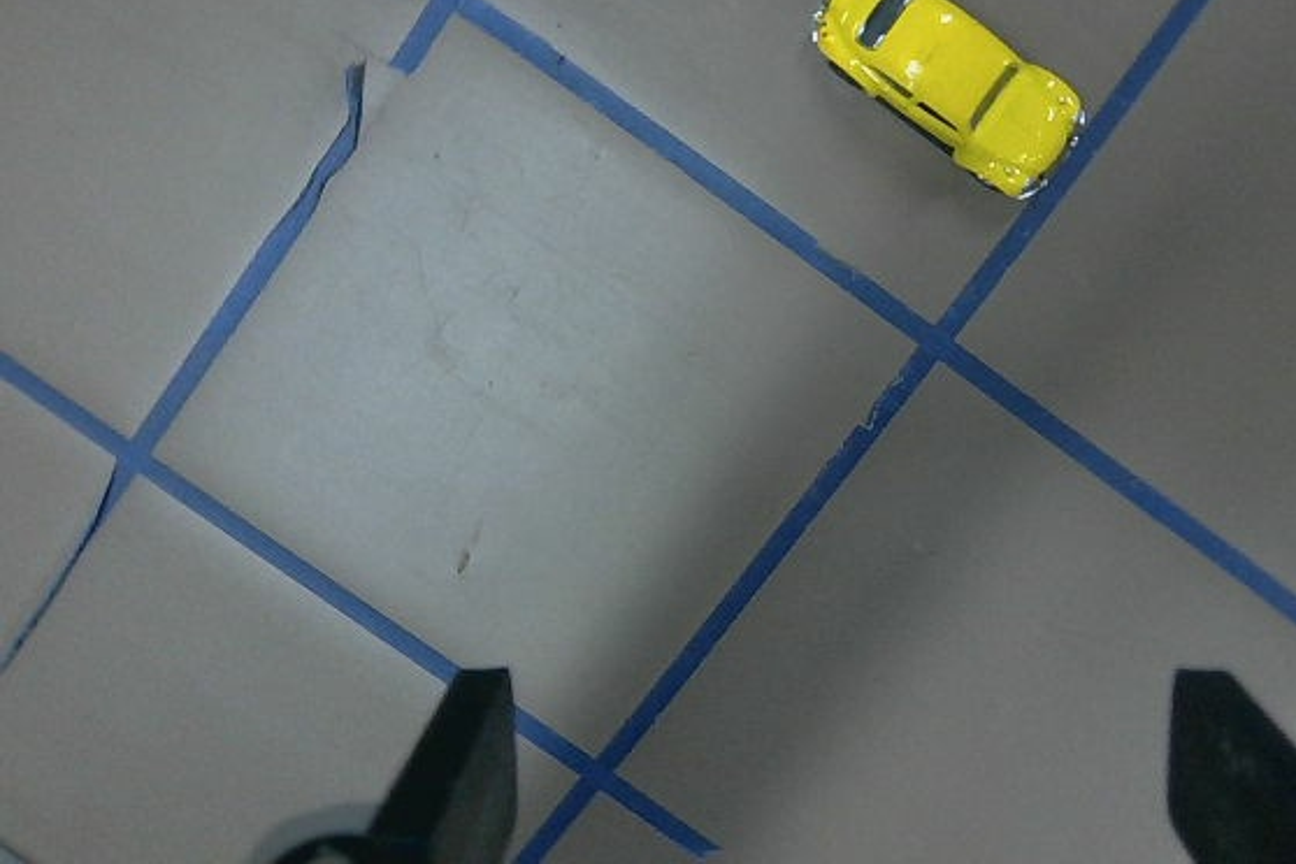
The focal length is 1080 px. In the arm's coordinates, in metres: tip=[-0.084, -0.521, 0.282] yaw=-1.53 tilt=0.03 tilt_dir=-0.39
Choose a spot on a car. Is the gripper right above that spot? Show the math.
Car: at (890, 33)
Going straight down, the gripper lands at: (777, 386)
Error right in the picture ≈ 0.044 m
Error up in the picture ≈ 0.137 m
Picture right, in the arm's axes = (cos(yaw), sin(yaw)) = (cos(-1.53), sin(-1.53)) = (0.041, -0.999)
Picture up, in the arm's axes = (-sin(yaw), cos(yaw)) = (0.999, 0.041)
Move = error right · picture right + error up · picture up = 0.044 · (0.041, -0.999) + 0.137 · (0.999, 0.041) = (0.139, -0.038) m
Goal = tip + move = (-0.084, -0.521) + (0.139, -0.038) = (0.055, -0.559) m
Distance to move = √(0.139² + (-0.038)²) = 0.144 m
Lined up (within 0.02 m)? 0.144 ≥ 0.02, so no
